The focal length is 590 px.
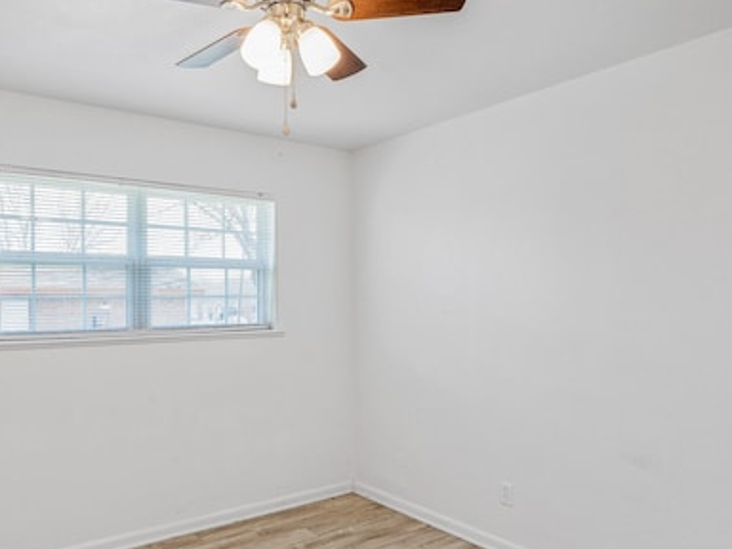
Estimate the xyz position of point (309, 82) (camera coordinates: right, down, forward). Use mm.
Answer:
(-283, -928, 2862)

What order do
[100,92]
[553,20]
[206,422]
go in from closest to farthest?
[553,20] → [100,92] → [206,422]

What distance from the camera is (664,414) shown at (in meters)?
2.78

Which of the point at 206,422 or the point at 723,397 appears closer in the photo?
the point at 723,397

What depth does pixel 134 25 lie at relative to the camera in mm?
2153

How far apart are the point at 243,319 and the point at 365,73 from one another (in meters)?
1.74

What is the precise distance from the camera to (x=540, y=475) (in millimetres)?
3194

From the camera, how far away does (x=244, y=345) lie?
3.66 m

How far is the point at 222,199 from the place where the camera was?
3616 millimetres

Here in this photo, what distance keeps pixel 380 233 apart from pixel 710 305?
1958mm

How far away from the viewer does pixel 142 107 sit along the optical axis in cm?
308

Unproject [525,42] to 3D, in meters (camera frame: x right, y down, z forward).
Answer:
(0.63, -0.95, 2.58)

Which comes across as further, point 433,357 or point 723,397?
point 433,357

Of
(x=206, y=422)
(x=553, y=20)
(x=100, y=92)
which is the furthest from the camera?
(x=206, y=422)

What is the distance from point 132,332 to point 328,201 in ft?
5.47

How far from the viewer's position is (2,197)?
272 centimetres

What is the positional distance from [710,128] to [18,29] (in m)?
2.78

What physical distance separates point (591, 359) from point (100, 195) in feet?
8.71

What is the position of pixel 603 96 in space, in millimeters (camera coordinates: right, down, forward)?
(1071, -825, 2959)

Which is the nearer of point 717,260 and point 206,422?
point 717,260

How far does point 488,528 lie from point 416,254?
64.4 inches

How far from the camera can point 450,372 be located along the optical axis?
3.63 m

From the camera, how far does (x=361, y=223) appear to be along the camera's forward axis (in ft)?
13.8
